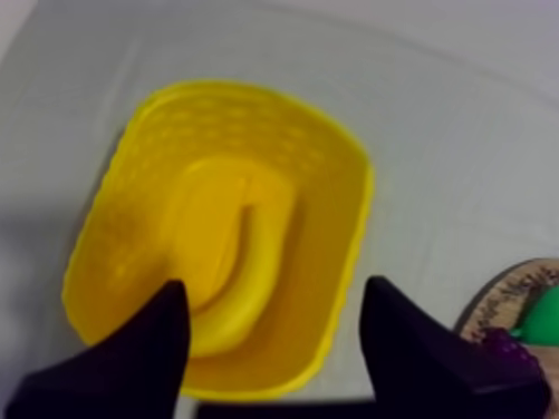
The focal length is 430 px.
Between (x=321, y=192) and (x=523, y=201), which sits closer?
(x=321, y=192)

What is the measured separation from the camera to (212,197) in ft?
1.394

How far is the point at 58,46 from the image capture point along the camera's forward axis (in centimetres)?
46.0

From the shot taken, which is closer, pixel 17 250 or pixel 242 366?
pixel 242 366

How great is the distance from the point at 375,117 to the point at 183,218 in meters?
0.248

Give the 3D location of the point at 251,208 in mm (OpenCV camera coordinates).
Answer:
(-27, -1, 427)

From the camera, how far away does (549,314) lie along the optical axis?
387 mm

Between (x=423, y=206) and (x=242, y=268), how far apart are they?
21.2 cm

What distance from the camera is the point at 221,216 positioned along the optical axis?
421mm

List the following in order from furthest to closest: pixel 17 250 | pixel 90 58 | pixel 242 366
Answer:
pixel 90 58, pixel 17 250, pixel 242 366

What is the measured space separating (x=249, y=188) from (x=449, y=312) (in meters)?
0.249

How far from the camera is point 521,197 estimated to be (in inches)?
19.09

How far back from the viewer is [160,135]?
1.191 ft

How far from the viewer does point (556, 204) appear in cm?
48.9

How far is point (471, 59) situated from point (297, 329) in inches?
17.05

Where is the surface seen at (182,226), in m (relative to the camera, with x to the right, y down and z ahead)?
(-0.094, 0.017, 0.413)

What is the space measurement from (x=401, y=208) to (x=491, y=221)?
12.0cm

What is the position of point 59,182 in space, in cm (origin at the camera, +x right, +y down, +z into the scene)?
(-23.3, -2.9, 41.6)

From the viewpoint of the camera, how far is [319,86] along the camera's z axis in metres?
0.492

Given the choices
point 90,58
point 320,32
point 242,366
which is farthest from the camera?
point 320,32

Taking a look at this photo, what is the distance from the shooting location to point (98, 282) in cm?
31.7

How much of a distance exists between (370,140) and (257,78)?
0.149 metres
